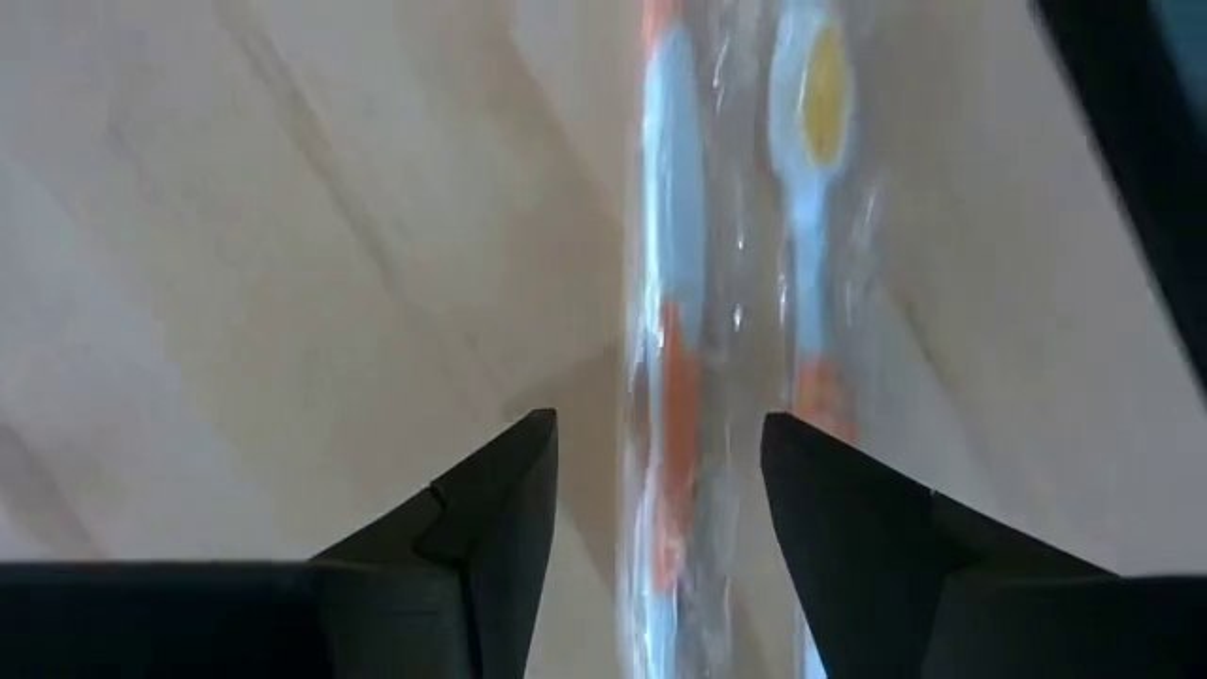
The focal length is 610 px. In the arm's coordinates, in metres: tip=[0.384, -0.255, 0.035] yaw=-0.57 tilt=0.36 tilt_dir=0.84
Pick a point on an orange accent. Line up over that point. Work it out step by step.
Orange accent: pixel (681, 364)
Where the gripper would land: (651, 437)
Offset right in the picture ~ 0.006 m
Offset up in the picture ~ 0.015 m
Picture right, in the arm's axes = (cos(yaw), sin(yaw)) = (cos(-0.57), sin(-0.57)) = (0.842, -0.540)
Picture up, in the arm's axes = (-sin(yaw), cos(yaw)) = (0.540, 0.842)
Move = offset right * picture right + offset up * picture up = 0.006 * (0.842, -0.540) + 0.015 * (0.540, 0.842) = (0.013, 0.009) m
New position = tip + move = (0.384, -0.255) + (0.013, 0.009) = (0.397, -0.246) m
Length of the move = sqrt(0.013**2 + 0.009**2) = 0.016 m
Lined up before the move (within 0.02 m)? 0.016 < 0.02, so yes
